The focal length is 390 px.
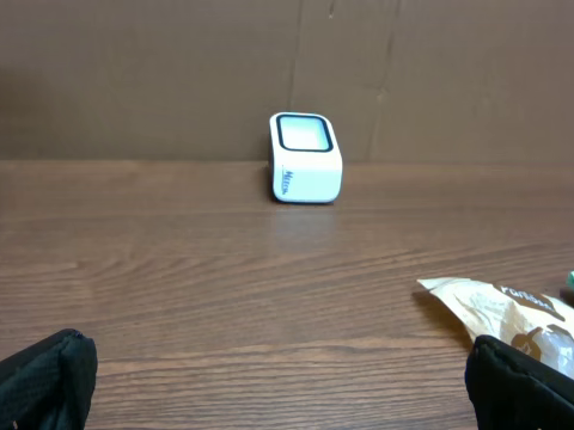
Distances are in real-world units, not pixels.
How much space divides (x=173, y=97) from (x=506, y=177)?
563 mm

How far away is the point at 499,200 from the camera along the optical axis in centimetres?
58.8

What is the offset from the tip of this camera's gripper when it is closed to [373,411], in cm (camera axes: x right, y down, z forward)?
(6.3, 10.2, 17.3)

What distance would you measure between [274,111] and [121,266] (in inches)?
13.38

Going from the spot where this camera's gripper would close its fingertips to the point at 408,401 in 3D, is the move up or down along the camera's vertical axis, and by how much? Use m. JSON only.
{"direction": "down", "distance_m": 0.099}

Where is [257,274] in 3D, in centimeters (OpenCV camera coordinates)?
(-2.9, 5.8, 38.3)

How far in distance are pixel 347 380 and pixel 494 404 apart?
21.7 cm

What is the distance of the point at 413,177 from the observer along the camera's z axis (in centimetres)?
63.3

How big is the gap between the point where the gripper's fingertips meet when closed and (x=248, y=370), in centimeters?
20.9

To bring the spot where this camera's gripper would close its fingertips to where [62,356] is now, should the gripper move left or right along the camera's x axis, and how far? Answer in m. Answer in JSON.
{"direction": "left", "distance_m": 0.045}

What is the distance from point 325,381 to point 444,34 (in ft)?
1.778

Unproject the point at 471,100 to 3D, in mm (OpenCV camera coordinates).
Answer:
(308, -191, 653)

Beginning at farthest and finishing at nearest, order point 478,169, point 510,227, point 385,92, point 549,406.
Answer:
point 478,169 > point 385,92 > point 510,227 > point 549,406

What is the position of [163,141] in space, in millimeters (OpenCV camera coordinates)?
(-190, -112, 590)

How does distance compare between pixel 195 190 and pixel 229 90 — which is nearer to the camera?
pixel 195 190

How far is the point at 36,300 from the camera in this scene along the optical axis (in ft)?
1.053

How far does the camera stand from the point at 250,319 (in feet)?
1.082

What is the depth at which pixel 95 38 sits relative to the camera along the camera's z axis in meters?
0.506

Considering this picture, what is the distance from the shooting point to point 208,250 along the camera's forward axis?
409 millimetres

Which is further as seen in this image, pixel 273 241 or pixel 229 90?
pixel 229 90

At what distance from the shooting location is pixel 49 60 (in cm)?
50.8

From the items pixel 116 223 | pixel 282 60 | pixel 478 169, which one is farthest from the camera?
pixel 478 169

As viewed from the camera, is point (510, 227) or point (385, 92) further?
point (385, 92)

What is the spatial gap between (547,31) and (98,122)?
70.5 centimetres

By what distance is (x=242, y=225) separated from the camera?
458 mm

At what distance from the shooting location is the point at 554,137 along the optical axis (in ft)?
2.361

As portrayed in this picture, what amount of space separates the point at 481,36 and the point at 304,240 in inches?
17.44
